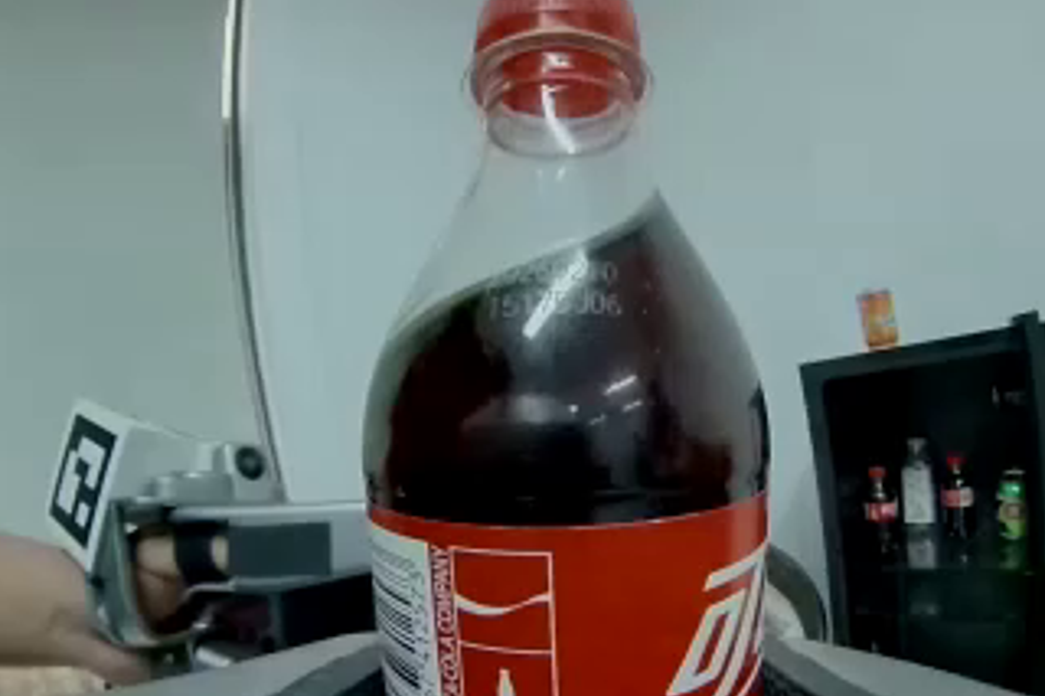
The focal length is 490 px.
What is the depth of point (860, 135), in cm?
94.7
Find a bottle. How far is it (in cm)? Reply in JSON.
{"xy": [566, 406], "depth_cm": 7.0}
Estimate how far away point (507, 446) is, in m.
0.069
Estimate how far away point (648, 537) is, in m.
0.069
